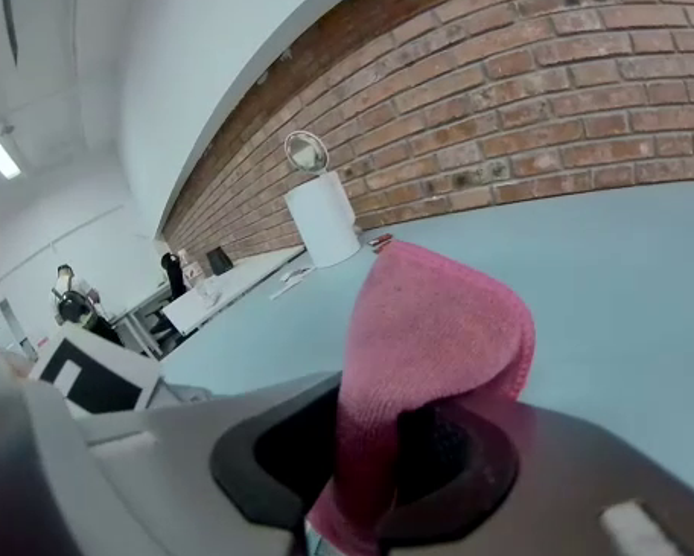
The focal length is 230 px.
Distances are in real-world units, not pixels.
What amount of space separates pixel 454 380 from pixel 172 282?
2.913 metres

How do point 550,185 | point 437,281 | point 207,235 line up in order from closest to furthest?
1. point 437,281
2. point 550,185
3. point 207,235

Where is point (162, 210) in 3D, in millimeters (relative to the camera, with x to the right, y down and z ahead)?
(-1739, -587, 1821)

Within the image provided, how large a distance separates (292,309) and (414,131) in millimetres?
524

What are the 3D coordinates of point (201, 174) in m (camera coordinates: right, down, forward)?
(-0.956, -0.649, 1.299)

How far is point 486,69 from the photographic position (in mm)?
333

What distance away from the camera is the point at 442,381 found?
0.240 ft

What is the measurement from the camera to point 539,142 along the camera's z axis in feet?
1.160

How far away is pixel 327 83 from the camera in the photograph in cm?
55.9

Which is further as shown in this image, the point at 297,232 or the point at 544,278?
the point at 297,232

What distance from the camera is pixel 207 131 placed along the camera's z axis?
2.870ft

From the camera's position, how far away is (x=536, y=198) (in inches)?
16.56

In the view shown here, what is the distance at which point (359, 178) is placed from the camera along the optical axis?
0.683 metres

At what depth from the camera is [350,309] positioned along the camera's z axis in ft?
1.219

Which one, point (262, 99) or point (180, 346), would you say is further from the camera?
point (262, 99)

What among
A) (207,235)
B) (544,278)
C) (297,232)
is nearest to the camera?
(544,278)

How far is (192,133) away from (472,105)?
3.887 feet

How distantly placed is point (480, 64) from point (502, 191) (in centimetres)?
30.2

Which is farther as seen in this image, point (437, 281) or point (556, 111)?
point (556, 111)

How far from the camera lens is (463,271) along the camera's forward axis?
0.098 meters

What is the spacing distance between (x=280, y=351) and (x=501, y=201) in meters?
0.580

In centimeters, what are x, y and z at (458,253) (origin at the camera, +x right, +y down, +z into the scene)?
(19.7, -4.2, 37.7)

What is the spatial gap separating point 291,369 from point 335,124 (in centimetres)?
67.6
